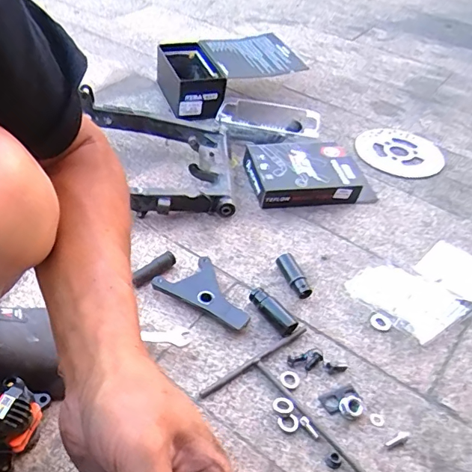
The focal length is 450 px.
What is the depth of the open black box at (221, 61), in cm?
102.7
